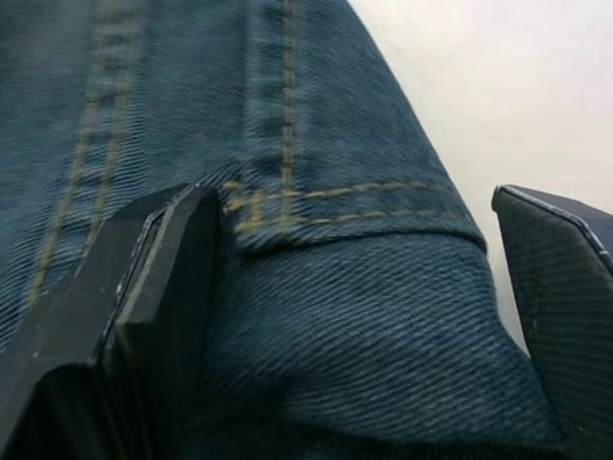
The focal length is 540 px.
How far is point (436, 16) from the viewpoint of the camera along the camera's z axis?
13.7 centimetres

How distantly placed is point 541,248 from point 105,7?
0.362 ft

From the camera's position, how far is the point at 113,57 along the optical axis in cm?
11.9

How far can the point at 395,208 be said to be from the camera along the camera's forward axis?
89 mm

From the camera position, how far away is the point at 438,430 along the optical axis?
73 millimetres

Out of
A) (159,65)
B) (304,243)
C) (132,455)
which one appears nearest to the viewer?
(132,455)

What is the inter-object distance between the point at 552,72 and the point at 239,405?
0.346 ft

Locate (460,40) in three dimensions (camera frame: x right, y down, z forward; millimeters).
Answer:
(39, -49, 133)

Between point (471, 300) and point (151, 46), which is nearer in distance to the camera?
point (471, 300)

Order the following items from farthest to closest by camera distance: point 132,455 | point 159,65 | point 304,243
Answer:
point 159,65 > point 304,243 > point 132,455

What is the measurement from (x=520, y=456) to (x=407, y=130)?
0.189 feet

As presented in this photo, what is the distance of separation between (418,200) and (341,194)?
13mm

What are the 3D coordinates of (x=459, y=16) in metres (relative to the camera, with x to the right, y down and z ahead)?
(0.040, -0.056, 0.136)

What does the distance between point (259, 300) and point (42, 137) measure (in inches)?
2.58

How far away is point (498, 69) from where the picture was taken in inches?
5.07

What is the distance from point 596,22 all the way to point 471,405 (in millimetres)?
109

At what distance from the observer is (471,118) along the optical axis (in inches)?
4.92

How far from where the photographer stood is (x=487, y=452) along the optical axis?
3.22 inches

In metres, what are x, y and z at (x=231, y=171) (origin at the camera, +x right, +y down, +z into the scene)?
(-0.014, -0.011, 0.097)

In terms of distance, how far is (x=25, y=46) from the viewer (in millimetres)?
125

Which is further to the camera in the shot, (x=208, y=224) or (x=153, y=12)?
(x=153, y=12)

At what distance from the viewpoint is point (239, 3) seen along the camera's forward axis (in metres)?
0.115
